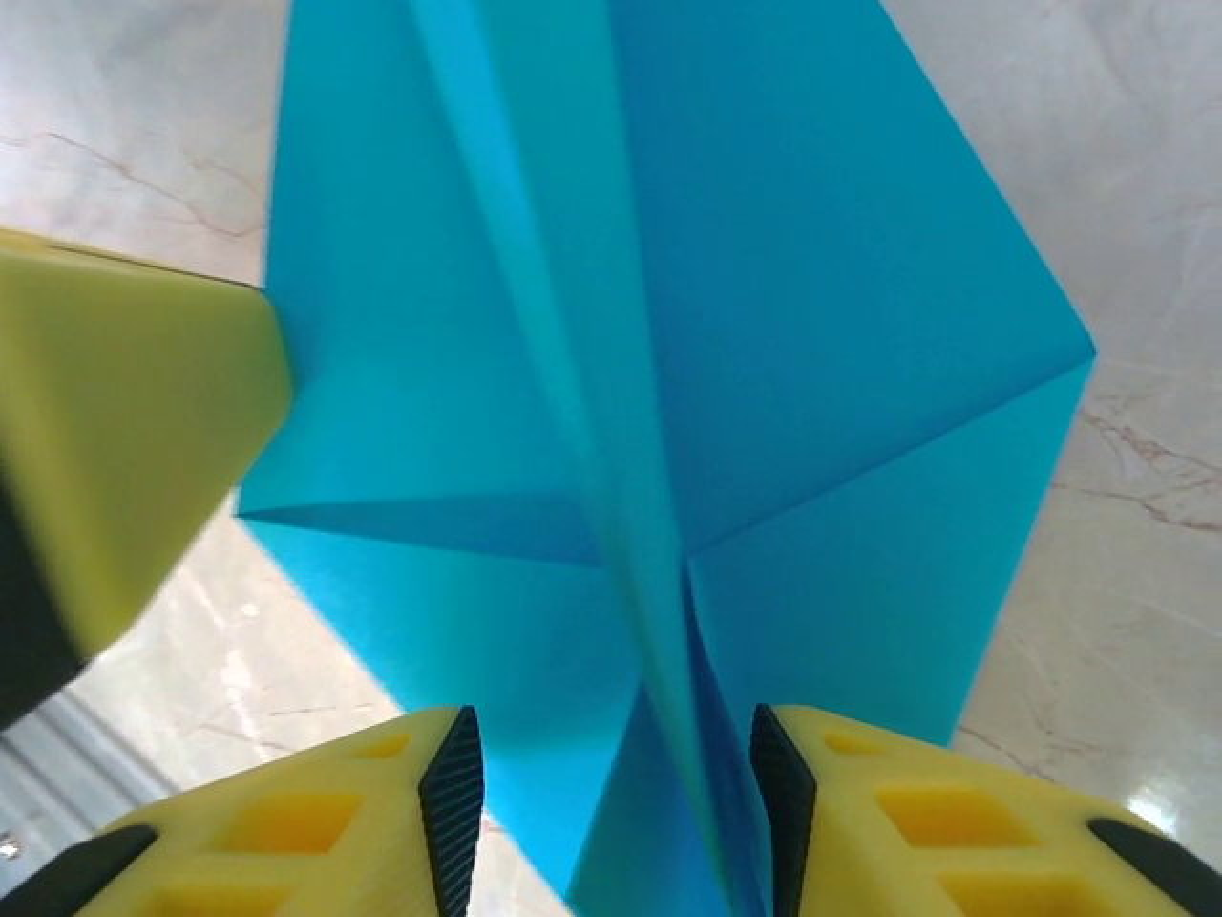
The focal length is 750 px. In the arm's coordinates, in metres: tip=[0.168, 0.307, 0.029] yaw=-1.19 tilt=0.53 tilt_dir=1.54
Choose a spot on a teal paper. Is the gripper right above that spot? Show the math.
Teal paper: at (690, 354)
Spot straight below the gripper: (646, 705)
Gap right in the picture ≈ 0.002 m
Gap up in the picture ≈ 0.046 m
Picture right, in the arm's axes = (cos(yaw), sin(yaw)) = (cos(-1.19), sin(-1.19)) = (0.372, -0.928)
Picture up, in the arm's axes = (-sin(yaw), cos(yaw)) = (0.928, 0.372)
Move = gap right × picture right + gap up × picture up = 0.002 × (0.372, -0.928) + 0.046 × (0.928, 0.372) = (0.043, 0.015) m
Goal = tip + move = (0.168, 0.307) + (0.043, 0.015) = (0.211, 0.322) m
Distance to move = √(0.043² + 0.015²) = 0.046 m
Lined up (within 0.02 m)? 0.046 ≥ 0.02, so no
